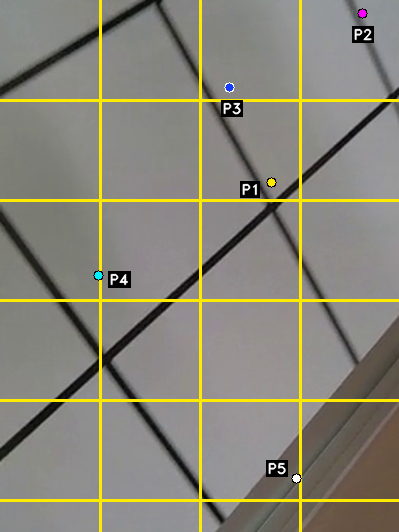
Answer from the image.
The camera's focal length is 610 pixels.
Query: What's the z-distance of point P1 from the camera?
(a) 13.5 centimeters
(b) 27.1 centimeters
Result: (b) 27.1 centimeters
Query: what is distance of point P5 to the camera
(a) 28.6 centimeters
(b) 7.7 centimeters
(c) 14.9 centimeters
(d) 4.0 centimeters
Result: (a) 28.6 centimeters
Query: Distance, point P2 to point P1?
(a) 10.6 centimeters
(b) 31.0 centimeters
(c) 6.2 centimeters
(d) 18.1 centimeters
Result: (a) 10.6 centimeters
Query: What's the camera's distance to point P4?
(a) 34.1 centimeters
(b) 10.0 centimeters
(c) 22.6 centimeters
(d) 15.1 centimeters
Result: (c) 22.6 centimeters
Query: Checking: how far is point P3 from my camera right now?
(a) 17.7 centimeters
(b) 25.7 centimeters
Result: (b) 25.7 centimeters
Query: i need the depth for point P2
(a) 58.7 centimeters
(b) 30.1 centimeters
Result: (b) 30.1 centimeters
